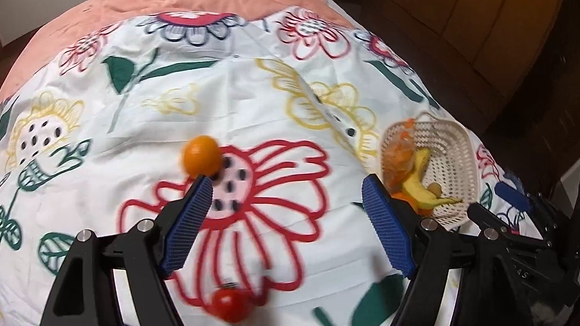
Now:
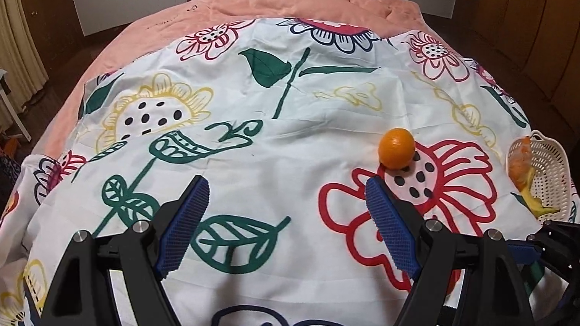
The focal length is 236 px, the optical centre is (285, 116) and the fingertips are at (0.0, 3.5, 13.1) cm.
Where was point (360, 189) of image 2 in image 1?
[159, 204]
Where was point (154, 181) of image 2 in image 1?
[18, 207]
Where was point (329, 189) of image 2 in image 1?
[127, 205]
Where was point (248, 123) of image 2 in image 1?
[82, 144]
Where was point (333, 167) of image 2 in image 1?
[137, 182]
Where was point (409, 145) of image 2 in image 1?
[210, 153]
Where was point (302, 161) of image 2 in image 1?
[110, 179]
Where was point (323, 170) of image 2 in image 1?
[126, 186]
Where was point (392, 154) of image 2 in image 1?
[193, 164]
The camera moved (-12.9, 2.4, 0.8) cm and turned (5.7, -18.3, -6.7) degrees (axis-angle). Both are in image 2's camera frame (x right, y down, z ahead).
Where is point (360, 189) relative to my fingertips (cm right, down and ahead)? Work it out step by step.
Match in image 1: (159, 204)
Lens distortion: too large to triangulate
Depth ≈ 19.2 cm
Right of the camera ≈ 6.6 cm
Down from the camera ≈ 6.4 cm
Offset = (right, down, depth) - fingertips = (6.6, 6.4, 19.2) - (0.0, 3.5, 13.1) = (6.6, 2.9, 6.1) cm
Would closing now pinch that exact spot? no
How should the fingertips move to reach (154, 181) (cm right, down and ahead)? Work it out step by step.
Match in image 1: (18, 207)
Lens distortion: too large to triangulate
Depth ≈ 16.1 cm
Right of the camera ≈ -10.4 cm
Down from the camera ≈ 5.1 cm
Offset = (right, down, depth) - fingertips = (-10.4, 5.1, 16.1) - (0.0, 3.5, 13.1) = (-10.4, 1.6, 3.0) cm
Would closing now pinch that exact spot? no
